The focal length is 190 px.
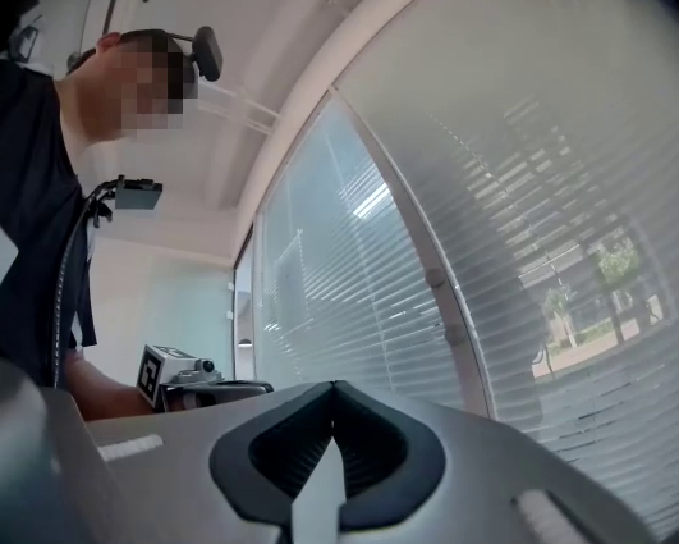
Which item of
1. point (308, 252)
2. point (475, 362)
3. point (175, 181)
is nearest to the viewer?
point (475, 362)

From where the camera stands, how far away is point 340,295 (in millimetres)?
530

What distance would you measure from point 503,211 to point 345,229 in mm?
395

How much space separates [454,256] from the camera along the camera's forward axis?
291mm

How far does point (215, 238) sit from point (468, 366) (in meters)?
2.642

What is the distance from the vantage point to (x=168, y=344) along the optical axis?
4.177 feet

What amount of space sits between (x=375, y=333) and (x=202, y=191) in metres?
2.759

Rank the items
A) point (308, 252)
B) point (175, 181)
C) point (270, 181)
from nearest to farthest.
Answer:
point (308, 252) < point (270, 181) < point (175, 181)

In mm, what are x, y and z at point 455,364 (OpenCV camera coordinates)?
(177, 137, 248)

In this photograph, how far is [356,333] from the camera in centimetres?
45.8

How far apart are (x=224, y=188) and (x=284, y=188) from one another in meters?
1.673

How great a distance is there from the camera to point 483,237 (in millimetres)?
257

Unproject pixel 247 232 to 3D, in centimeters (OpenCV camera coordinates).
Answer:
(-78.9, -35.0, 156.9)

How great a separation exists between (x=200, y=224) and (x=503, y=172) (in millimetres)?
2788

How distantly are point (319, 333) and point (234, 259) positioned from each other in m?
1.698

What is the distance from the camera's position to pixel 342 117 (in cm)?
69.5

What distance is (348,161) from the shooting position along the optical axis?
607mm

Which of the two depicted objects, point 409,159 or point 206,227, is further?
point 206,227

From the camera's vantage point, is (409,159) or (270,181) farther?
(270,181)

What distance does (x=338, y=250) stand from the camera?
574 mm

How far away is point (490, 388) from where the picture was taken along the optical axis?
204mm

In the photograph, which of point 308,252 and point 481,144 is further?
point 308,252

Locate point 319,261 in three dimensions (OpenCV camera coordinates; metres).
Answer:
(-0.068, -0.035, 0.643)
